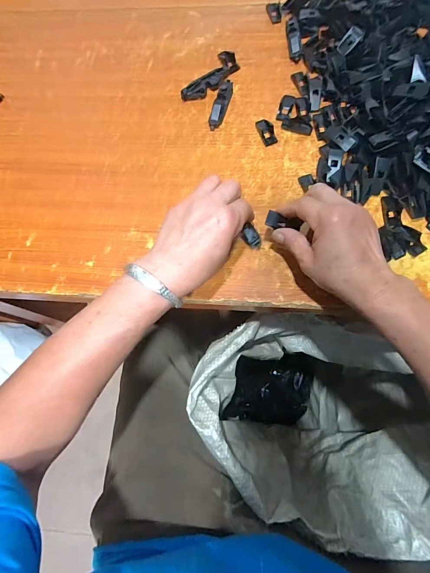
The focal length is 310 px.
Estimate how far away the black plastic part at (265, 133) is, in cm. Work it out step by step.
Opposite edges: (261, 119), (272, 145)
Actual size ~ 3.8 cm
Size in the image = sqrt((272 - 261)**2 + (145 - 119)**2) = 28 px
Distance = focal length * actual size / size in the image = 310 * 3.8 / 28 = 42.1 cm
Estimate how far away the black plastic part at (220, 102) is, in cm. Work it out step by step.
Opposite edges: (229, 80), (211, 130)
Actual size ~ 7.5 cm
Size in the image = sqrt((229 - 211)**2 + (130 - 80)**2) = 53 px
Distance = focal length * actual size / size in the image = 310 * 7.5 / 53 = 43.9 cm
